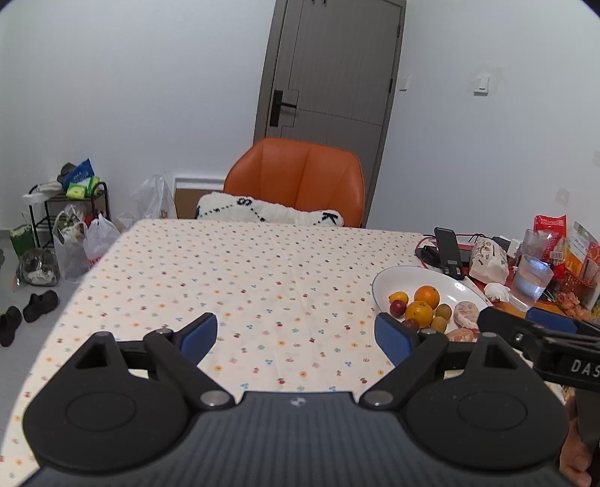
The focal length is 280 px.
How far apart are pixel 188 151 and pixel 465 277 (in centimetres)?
166.6

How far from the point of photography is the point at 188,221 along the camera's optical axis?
574 millimetres

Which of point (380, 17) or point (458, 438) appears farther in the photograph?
point (380, 17)

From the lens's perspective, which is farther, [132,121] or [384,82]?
[384,82]

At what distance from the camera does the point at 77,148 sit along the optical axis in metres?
1.384

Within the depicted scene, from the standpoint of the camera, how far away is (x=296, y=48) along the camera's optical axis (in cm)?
140.6

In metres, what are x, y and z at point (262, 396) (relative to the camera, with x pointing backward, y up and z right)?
(-0.060, -0.035, -0.009)

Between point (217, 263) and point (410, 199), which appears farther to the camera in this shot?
point (410, 199)

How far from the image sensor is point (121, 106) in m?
1.357

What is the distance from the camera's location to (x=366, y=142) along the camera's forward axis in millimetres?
1789

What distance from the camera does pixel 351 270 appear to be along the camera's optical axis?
19.13 inches

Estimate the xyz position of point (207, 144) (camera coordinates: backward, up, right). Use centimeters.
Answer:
(-161.7, 67.4, -57.2)

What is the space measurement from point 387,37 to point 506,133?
1191 millimetres

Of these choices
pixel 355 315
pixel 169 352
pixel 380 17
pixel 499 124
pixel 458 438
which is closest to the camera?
pixel 458 438

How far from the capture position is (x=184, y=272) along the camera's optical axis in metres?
0.407

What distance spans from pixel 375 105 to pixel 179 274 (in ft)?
5.834

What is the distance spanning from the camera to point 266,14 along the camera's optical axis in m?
1.269

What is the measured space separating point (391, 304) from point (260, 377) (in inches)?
8.28

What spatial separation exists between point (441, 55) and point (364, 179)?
1041 mm

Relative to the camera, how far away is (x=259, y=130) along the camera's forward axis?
1625mm

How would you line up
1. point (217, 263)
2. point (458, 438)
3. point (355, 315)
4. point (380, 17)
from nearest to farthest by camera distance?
point (458, 438), point (355, 315), point (217, 263), point (380, 17)

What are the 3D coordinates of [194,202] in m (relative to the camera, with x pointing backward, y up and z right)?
(-1.677, 0.310, -0.660)

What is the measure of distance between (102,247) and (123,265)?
1165 millimetres
